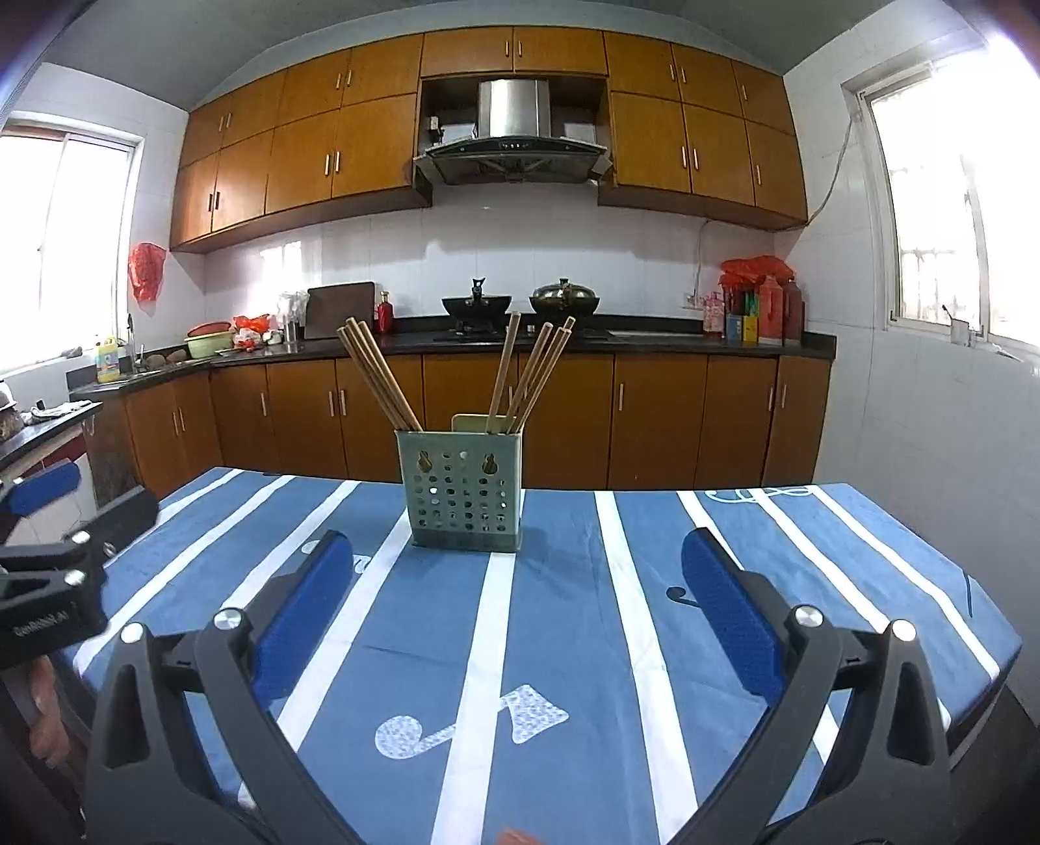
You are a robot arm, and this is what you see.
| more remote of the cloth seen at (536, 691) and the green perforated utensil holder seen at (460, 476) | green perforated utensil holder |
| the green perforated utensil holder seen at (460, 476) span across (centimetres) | 12.9 |
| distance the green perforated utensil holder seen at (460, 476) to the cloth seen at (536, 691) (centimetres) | 23.1 |
